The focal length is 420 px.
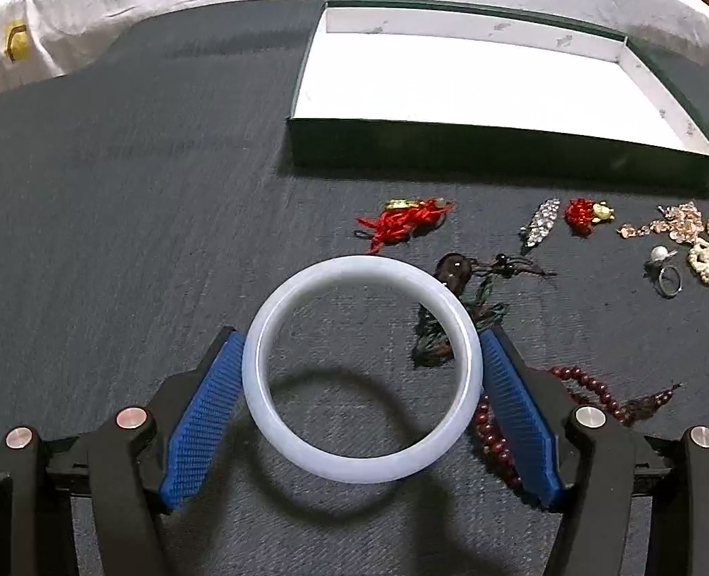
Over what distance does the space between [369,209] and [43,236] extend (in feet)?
0.684

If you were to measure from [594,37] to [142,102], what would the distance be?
0.445 metres

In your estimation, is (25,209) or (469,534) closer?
(469,534)

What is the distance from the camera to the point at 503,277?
200 millimetres

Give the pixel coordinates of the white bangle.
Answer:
(361,370)

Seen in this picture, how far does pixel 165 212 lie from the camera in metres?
0.223

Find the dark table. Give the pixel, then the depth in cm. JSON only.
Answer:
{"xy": [92, 212], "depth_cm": 22.2}

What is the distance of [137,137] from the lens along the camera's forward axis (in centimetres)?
26.3

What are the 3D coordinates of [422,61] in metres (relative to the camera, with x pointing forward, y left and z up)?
(0.317, -0.058, 0.192)

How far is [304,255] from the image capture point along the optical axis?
20.7 centimetres

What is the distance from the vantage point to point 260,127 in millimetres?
265

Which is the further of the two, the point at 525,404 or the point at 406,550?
the point at 406,550

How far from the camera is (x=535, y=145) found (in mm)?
217

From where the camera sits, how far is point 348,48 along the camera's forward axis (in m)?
0.329

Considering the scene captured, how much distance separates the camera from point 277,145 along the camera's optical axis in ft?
0.834

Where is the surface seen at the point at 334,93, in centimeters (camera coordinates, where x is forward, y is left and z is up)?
(28.5, 1.5, 14.2)

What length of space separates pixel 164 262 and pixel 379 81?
8.31 inches

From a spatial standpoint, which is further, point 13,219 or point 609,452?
point 13,219

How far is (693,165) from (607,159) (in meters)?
0.082
